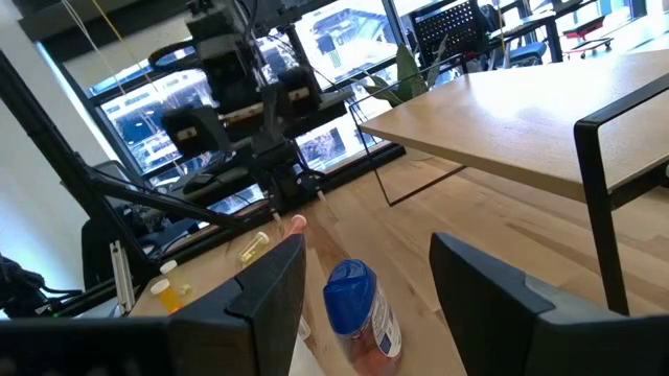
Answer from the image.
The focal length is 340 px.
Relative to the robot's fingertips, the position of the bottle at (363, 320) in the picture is lower.
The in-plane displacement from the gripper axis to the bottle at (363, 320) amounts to 7 mm right and 128 mm down.
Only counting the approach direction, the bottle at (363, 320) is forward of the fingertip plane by 109 mm.
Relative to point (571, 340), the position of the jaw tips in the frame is higher.
